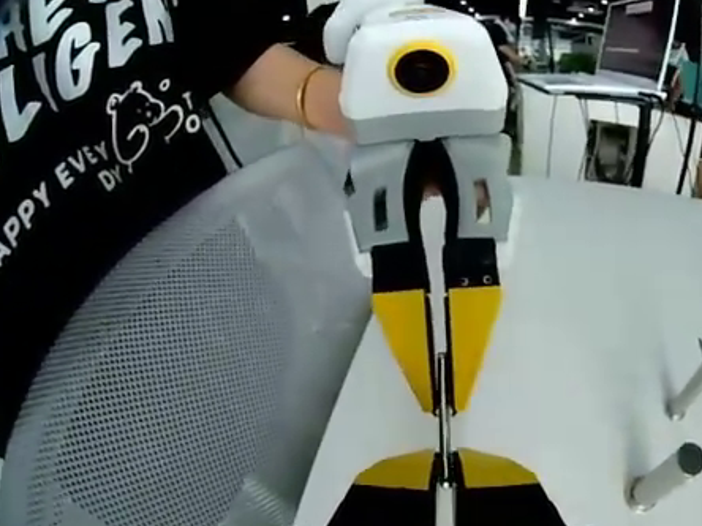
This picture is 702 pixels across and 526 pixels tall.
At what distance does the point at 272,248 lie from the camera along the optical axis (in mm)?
293

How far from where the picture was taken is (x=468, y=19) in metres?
0.10

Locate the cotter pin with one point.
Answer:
[443,419]

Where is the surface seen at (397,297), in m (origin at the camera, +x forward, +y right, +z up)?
(0.122, 0.017, -0.013)

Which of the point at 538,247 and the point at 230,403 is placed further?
the point at 538,247

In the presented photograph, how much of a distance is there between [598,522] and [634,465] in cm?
4.8

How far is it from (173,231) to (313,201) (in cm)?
15.0

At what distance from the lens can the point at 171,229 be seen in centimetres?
22.5

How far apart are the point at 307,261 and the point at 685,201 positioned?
24.36 inches

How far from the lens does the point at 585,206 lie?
39.2 centimetres

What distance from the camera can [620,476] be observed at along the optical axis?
12.4cm

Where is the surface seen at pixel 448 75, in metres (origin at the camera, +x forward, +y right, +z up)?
(0.119, 0.035, 0.079)

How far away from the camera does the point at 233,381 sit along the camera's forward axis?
23.5 centimetres

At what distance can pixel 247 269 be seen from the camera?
26.9cm

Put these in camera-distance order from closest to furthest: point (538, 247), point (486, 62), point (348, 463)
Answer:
point (486, 62) < point (348, 463) < point (538, 247)

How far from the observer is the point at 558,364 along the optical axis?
0.21 meters

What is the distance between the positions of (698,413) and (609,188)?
426mm

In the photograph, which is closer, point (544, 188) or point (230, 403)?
point (230, 403)

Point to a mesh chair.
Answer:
(173, 439)
